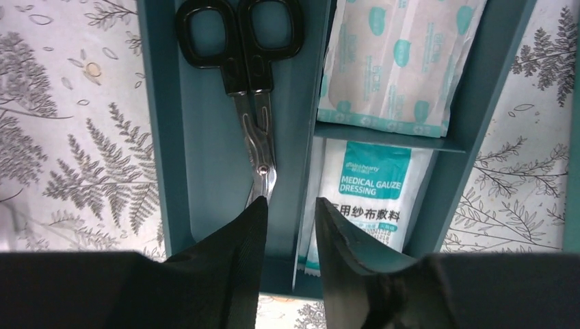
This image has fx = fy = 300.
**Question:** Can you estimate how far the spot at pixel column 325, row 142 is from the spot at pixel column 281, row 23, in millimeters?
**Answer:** 64 millimeters

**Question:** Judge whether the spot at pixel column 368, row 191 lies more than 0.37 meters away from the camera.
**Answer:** no

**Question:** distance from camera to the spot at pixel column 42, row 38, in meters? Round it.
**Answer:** 0.15 meters

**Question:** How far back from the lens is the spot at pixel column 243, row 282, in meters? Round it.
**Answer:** 0.07 meters

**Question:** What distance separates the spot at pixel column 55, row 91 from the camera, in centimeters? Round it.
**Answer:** 17 centimeters

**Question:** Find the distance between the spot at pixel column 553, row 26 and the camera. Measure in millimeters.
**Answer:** 138 millimeters

